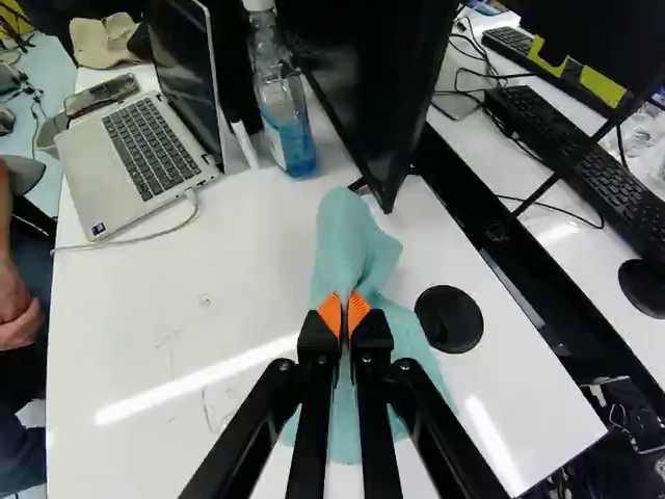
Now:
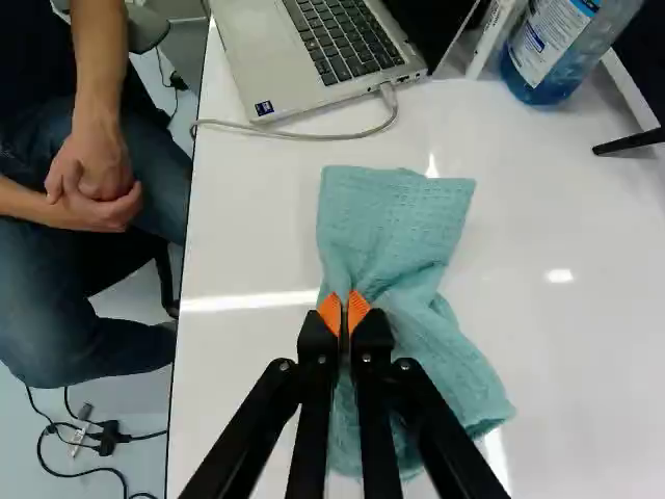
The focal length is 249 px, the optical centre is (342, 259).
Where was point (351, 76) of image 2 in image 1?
[163, 189]
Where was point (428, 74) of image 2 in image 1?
[222, 174]
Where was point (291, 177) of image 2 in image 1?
[123, 273]
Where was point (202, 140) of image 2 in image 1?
[58, 264]
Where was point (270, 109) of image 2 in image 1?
[103, 229]
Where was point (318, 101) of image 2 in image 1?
[139, 213]
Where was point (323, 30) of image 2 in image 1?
[143, 160]
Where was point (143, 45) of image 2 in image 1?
[24, 187]
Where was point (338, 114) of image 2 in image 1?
[157, 218]
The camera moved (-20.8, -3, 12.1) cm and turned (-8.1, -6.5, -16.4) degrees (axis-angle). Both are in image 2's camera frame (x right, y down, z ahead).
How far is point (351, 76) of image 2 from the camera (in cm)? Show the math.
Same point in image 1: (163, 189)
Lens distortion: small
With the camera's turn undone = (163, 189) rotated by (8.1, 6.5, 16.4) degrees = (224, 111)
Disparity in x = 224 - 351 = -127 px
Pixels from centre = 224 - 342 = -118 px
Depth = (focal length × move right - pixels from centre × move ahead) / disparity = (249 × (-20.8) - (-118) × 12.1) / (-127) = (-5179.2 - (-1427.8)) / (-127) = -3751.4 / (-127) = 29.5 cm
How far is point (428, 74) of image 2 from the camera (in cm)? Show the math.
Same point in image 1: (222, 174)
Lens distortion: small
With the camera's turn undone = (222, 174) rotated by (8.1, 6.5, 16.4) degrees = (282, 109)
Disparity in x = 282 - 428 = -146 px
Pixels from centre = 282 - 342 = -60 px
Depth = (focal length × move right - pixels from centre × move ahead) / disparity = (249 × (-20.8) - (-60) × 12.1) / (-146) = (-5179.2 - (-726)) / (-146) = -4453.2 / (-146) = 30.5 cm
